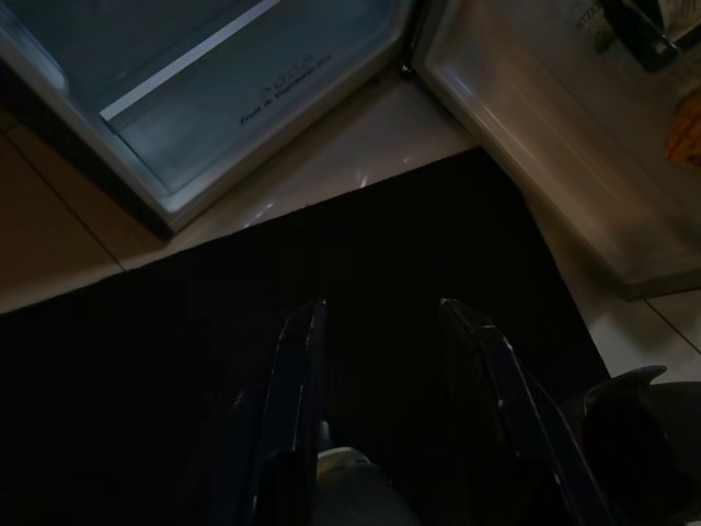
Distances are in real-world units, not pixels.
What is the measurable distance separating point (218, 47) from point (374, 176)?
1.169 feet

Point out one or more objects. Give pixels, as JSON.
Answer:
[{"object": "dark mat", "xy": [220, 363]}]

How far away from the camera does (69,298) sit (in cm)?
67.1

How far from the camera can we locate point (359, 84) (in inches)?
30.65

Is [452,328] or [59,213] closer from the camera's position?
[452,328]

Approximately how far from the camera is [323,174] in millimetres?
767

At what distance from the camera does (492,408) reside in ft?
0.244

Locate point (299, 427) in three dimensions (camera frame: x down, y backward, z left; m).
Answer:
(0.026, -0.069, 0.008)

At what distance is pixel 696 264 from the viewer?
22.44 inches

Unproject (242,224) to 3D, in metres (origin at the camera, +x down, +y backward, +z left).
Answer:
(-0.065, -0.723, 0.177)

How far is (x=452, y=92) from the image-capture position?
74.1 cm

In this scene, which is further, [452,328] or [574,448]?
[452,328]

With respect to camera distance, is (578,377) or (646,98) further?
(578,377)

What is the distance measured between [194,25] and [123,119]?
12.9 centimetres

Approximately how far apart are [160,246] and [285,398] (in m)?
0.696

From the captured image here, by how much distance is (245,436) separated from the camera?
2.61 inches

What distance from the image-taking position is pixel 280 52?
574 millimetres

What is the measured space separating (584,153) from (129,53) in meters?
0.590
